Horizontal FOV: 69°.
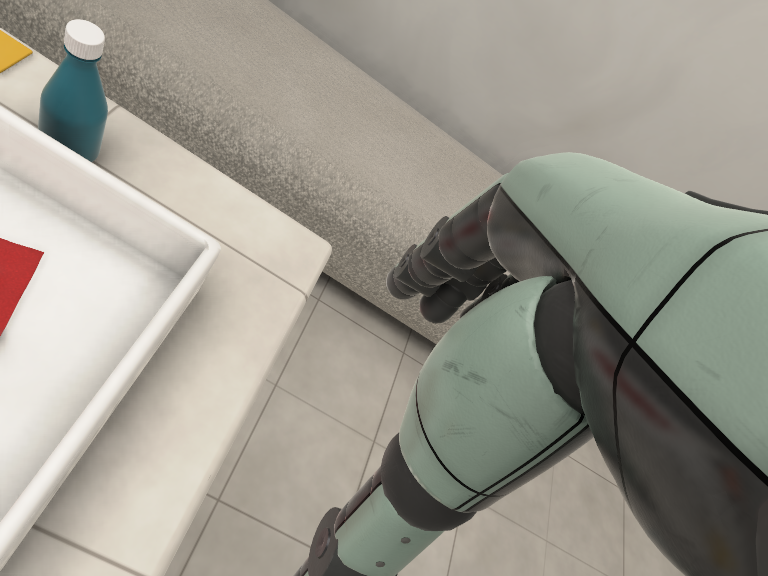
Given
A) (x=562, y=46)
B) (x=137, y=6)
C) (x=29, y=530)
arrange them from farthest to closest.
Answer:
(x=562, y=46) → (x=137, y=6) → (x=29, y=530)

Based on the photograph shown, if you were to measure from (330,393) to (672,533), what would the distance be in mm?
1442

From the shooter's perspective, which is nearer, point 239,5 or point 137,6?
point 137,6

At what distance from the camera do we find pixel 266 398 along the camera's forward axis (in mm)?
1376

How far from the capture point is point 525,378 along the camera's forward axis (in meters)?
0.09

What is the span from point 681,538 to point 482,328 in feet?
0.14

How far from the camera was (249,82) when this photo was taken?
1.33m

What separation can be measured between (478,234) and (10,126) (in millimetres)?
452

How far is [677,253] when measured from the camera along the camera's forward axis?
0.07 meters

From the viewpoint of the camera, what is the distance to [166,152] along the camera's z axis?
0.61 m

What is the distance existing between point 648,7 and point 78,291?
4.950 feet

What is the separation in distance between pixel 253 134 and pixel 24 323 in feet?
3.14

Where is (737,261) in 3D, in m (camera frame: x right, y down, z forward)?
(0.040, -0.003, 0.064)

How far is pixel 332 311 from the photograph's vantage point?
5.271ft

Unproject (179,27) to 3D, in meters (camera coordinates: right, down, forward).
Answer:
(-0.471, -0.600, 1.294)

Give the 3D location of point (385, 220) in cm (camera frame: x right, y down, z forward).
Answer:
(0.4, -16.8, 140.0)

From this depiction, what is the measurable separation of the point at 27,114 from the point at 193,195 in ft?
0.55

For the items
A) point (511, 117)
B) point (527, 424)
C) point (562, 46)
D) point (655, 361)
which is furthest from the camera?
point (511, 117)

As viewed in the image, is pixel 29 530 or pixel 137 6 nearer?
pixel 29 530

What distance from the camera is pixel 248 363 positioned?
53.8 centimetres

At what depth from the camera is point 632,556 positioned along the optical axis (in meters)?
1.74

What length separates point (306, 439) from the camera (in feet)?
4.52
